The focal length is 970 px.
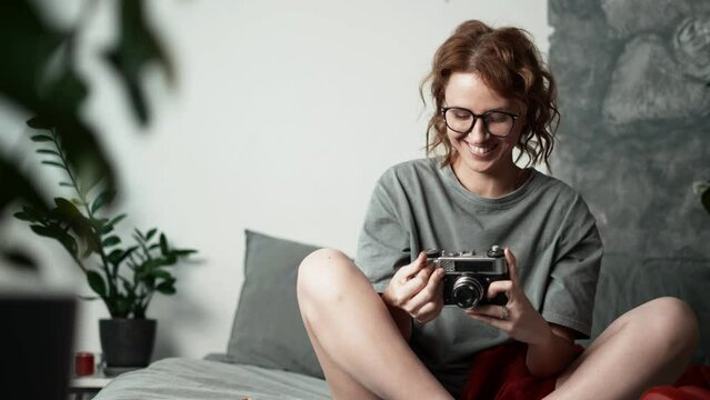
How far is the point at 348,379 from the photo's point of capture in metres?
1.61

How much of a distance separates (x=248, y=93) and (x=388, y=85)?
417 mm

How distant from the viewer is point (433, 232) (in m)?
1.88

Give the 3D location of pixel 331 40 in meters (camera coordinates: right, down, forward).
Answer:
(-0.07, -0.47, 2.87)

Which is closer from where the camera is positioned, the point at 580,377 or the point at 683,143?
the point at 580,377

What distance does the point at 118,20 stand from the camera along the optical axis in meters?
0.28

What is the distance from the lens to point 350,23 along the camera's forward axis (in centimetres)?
286

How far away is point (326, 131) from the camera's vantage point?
2.87 metres

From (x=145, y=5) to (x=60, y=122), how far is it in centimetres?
4

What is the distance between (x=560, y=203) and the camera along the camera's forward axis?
1.90 meters

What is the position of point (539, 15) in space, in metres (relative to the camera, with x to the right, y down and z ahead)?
(0.53, -0.53, 2.78)

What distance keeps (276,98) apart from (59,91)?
8.63 feet

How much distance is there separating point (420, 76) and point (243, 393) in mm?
1238

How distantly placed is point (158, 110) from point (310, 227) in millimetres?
2593

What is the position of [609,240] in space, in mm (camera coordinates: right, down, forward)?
(714, 114, 2732)

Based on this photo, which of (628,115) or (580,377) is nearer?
(580,377)

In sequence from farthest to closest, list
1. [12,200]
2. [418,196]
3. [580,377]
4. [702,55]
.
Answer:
[702,55] > [418,196] > [580,377] > [12,200]

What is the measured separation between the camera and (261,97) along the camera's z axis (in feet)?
9.49

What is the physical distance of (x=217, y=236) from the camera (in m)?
2.89

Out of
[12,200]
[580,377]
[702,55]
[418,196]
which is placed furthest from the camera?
[702,55]

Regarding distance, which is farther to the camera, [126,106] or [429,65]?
[429,65]

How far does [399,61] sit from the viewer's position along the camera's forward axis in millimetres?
2846

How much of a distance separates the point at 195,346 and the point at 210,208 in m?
0.41
